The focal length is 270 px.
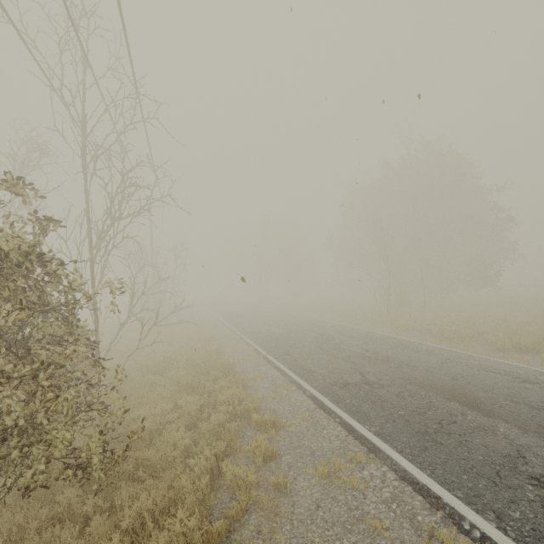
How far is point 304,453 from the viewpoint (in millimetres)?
5699

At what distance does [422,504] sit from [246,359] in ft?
30.7

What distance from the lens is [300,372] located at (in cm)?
1009

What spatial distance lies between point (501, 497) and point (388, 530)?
1.80m

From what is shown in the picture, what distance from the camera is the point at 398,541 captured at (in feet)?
12.2

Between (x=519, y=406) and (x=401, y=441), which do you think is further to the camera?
(x=519, y=406)

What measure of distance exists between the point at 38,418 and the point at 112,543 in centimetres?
189

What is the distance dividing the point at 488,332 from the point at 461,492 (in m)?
13.4

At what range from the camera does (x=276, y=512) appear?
4293mm

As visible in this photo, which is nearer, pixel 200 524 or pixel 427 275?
pixel 200 524

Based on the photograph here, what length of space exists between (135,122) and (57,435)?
979 centimetres

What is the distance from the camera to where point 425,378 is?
846 centimetres

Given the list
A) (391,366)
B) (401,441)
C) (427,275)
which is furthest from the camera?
(427,275)

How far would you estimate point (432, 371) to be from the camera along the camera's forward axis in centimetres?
906

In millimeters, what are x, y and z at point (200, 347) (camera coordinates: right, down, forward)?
(-3843, 4025, 14555)

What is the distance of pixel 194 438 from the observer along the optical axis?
248 inches

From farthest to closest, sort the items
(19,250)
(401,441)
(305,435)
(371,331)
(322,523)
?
1. (371,331)
2. (305,435)
3. (401,441)
4. (322,523)
5. (19,250)

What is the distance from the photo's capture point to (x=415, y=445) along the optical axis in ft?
17.7

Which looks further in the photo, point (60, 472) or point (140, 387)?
point (140, 387)

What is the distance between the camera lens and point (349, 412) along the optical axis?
6.92 m

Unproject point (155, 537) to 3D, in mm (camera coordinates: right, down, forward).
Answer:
(-1645, 3767, 3857)

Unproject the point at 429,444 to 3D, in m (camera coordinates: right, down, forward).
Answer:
(3.11, 3.41, 5.37)

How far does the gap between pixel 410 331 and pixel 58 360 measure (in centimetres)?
1719
